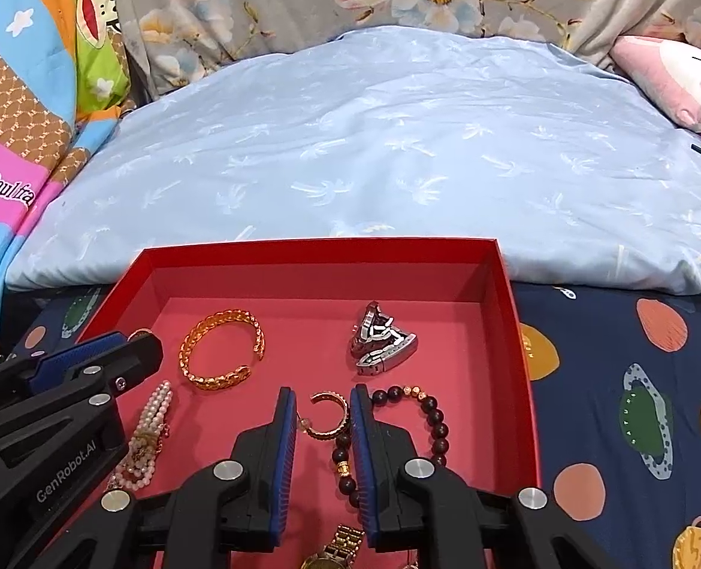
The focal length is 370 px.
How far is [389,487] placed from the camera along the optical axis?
72 millimetres

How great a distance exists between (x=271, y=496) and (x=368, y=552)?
0.317ft

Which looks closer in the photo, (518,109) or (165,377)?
(165,377)

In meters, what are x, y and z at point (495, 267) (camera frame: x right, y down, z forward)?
(0.080, -0.010, 0.193)

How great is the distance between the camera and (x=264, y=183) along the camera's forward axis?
1.030 ft

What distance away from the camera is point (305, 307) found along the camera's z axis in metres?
0.243

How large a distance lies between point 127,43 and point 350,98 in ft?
2.232

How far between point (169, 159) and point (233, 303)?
27.3cm

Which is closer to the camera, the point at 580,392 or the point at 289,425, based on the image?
the point at 289,425

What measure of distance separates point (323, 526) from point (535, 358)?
14.5 centimetres

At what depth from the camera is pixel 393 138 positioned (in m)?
0.361

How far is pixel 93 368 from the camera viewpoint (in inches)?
4.05

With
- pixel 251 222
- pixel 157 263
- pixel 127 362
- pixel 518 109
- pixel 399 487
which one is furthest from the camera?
pixel 518 109

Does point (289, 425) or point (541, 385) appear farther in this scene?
point (541, 385)

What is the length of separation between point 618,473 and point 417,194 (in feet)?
0.756

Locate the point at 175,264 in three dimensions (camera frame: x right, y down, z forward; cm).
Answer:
(-12.4, -1.6, 24.5)

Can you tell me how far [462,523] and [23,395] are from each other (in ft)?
0.523

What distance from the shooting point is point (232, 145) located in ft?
1.326

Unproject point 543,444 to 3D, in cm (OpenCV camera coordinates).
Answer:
(9.8, 7.8, 15.5)

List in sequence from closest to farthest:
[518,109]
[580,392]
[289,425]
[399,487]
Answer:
[399,487]
[289,425]
[580,392]
[518,109]

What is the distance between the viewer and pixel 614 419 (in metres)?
0.155

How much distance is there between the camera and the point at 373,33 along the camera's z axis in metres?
0.769

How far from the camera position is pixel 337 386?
0.198 m
